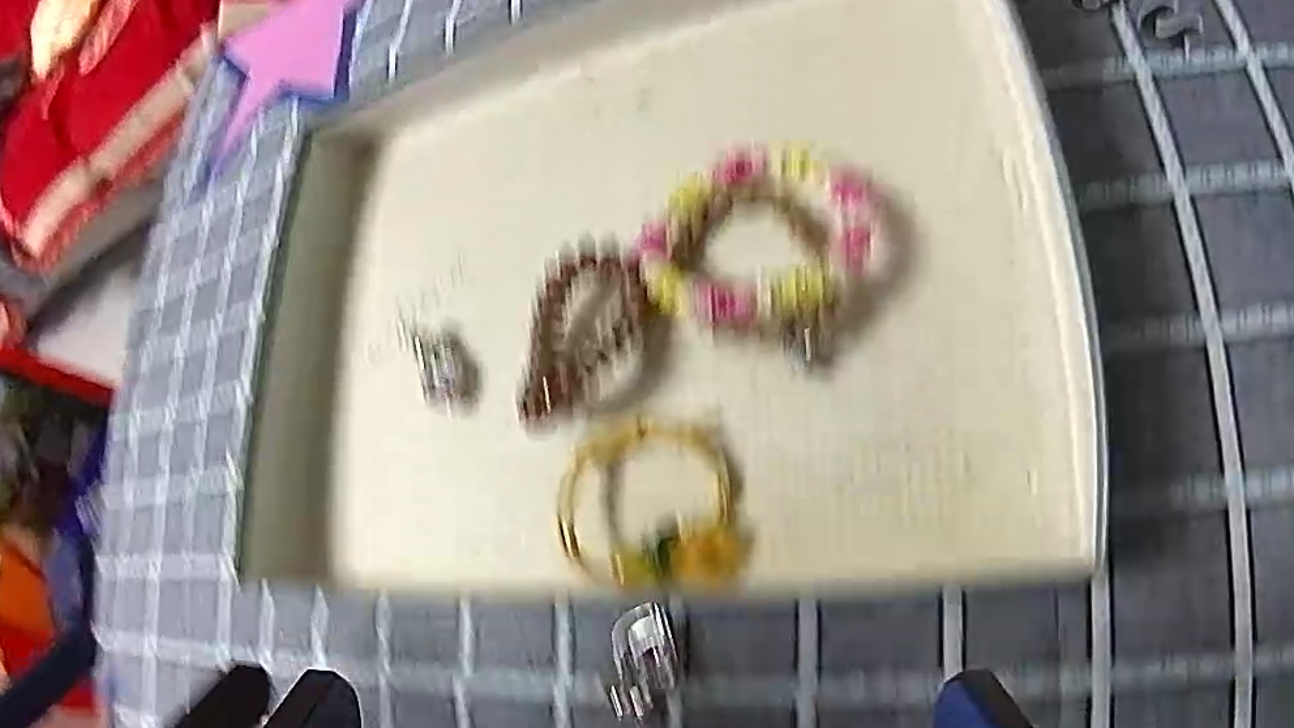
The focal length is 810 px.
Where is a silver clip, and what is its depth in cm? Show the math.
Position in the image: (646, 680)
Opposite edges: (640, 722), (653, 601)
Span in the image = sqrt((653 - 640)^2 + (722 - 601)^2) = 122 px
Physical span ≈ 3.7 cm
Distance = focal length * physical span / span in the image = 810 * 3.7 / 122 = 24.6 cm
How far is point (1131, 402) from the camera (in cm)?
18.2
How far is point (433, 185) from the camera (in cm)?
31.8
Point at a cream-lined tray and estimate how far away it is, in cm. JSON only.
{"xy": [942, 450], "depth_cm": 20.3}
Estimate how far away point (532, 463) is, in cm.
26.5
